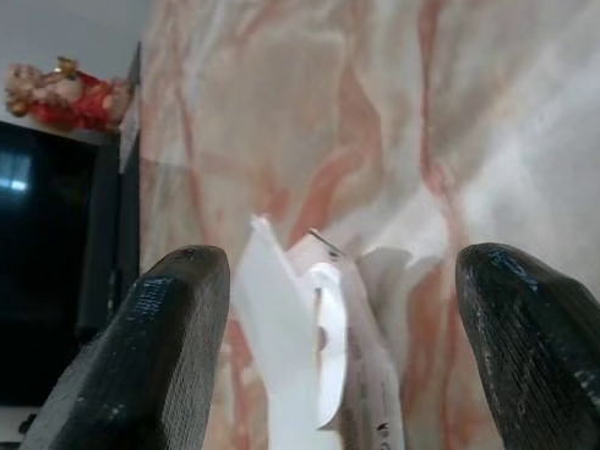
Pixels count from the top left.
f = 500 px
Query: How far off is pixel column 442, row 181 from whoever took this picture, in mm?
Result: 129 millimeters
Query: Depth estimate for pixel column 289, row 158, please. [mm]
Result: 209 millimeters
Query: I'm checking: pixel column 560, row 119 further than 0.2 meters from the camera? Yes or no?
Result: no
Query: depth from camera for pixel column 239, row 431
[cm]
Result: 20.2 centimeters
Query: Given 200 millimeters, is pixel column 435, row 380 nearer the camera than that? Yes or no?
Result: yes
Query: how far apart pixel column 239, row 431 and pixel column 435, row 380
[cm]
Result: 11.6 centimeters
